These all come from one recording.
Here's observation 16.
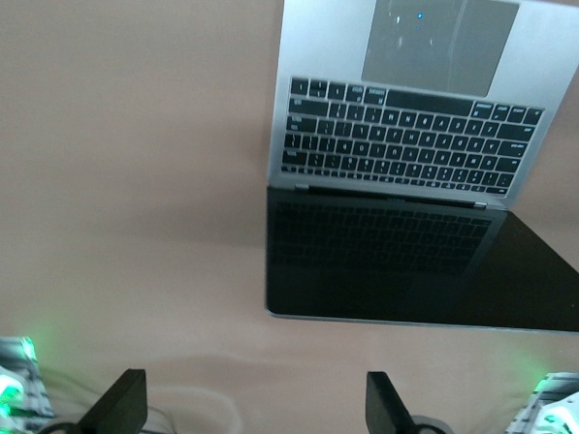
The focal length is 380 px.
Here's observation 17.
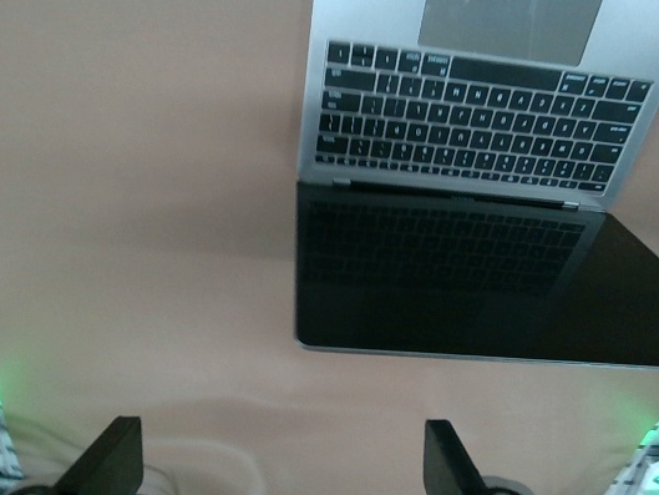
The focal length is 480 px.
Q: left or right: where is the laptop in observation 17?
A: Right.
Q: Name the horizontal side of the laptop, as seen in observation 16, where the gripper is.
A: Left.
